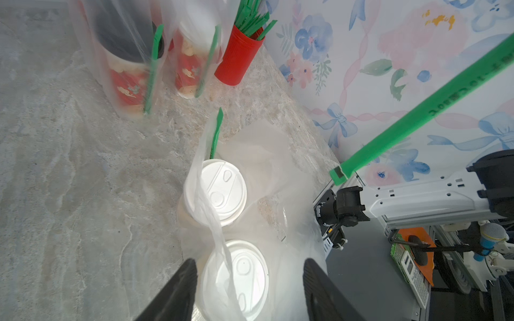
1. Would the hand remain short of the white lid at (249, 262) following a 6 cm forward move along its axis? Yes or no?
yes
2. How much do the fingers need to go left or right to get in line with the white lid at (249, 262)? Reply in plain English.
I'd say 0.5 cm left.
